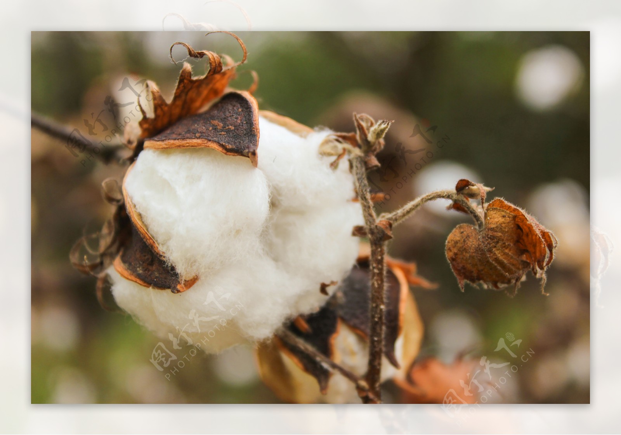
The direct distance between the fluffy cotton lock at pixel column 242, row 236 and the thin twig at pixel column 375, row 278 works out to 3.7 cm.
A gripper closing on the fluffy cotton lock at pixel column 242, row 236 needs an opening of about 7.2 cm.
